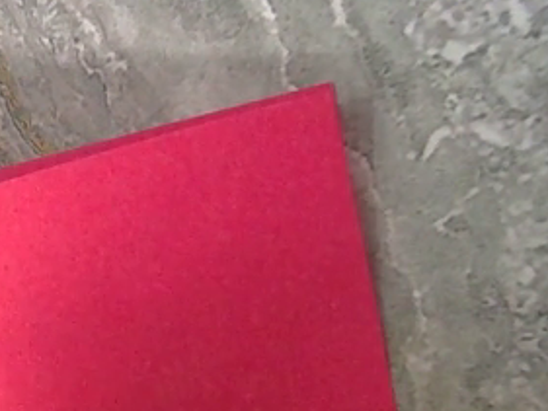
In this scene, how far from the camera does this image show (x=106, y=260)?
0.259 feet

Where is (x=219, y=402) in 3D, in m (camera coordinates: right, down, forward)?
(-0.006, 0.021, 0.081)

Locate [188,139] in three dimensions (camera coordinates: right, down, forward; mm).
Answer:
(-9, -7, 76)

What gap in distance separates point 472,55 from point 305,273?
26 millimetres

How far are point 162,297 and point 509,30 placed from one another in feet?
0.14

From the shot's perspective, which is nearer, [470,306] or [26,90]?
[470,306]

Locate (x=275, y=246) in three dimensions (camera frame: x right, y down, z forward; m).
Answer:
(0.000, 0.004, 0.077)

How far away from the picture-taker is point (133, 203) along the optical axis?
0.254ft

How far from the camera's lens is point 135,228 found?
78 millimetres

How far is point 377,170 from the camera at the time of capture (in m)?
0.08

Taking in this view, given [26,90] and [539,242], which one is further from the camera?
[26,90]

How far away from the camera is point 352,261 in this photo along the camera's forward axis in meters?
0.08

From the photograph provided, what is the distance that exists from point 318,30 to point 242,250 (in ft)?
0.08

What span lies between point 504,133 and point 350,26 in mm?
18

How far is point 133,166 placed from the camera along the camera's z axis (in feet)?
0.25

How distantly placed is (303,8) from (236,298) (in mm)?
30

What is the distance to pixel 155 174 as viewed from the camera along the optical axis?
0.252 feet

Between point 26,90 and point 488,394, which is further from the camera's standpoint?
point 26,90

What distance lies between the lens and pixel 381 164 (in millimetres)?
79

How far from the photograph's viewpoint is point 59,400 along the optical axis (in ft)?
0.27

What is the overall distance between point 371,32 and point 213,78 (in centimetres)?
1.8
